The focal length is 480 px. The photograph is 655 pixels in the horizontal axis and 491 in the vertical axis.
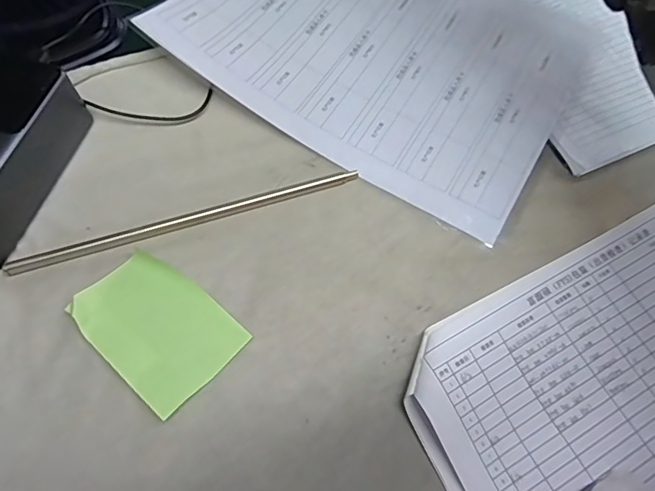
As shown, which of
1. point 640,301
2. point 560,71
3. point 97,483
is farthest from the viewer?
point 560,71

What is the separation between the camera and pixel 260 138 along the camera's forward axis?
1.135 feet

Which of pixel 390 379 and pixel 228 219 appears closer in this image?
pixel 390 379

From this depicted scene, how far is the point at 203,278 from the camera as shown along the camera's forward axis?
298mm

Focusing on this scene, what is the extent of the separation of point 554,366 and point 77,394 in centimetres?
27.2

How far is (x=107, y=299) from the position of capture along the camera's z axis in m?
0.289

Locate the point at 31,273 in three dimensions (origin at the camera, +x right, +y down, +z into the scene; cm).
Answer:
(-17.9, 1.7, 29.8)

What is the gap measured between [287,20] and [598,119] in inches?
9.95

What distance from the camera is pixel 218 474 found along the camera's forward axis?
10.09 inches

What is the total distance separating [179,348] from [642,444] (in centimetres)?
26.9

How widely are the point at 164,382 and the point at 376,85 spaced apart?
256 millimetres

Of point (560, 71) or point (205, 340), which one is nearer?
point (205, 340)

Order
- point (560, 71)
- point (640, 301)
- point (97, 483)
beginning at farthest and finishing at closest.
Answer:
point (560, 71)
point (640, 301)
point (97, 483)

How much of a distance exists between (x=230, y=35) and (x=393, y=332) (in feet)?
0.837

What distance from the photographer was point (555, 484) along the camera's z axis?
25.7cm

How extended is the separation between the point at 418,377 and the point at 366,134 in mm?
176

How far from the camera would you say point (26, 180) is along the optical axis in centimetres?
31.2

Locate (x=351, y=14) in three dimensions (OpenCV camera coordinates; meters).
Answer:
(0.020, -0.189, 0.394)

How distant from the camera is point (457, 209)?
324 millimetres

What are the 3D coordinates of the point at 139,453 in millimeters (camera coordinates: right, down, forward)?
(-98, 110, 256)

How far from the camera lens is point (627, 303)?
29.9 centimetres

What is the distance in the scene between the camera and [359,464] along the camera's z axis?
262 mm

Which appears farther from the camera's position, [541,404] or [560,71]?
[560,71]
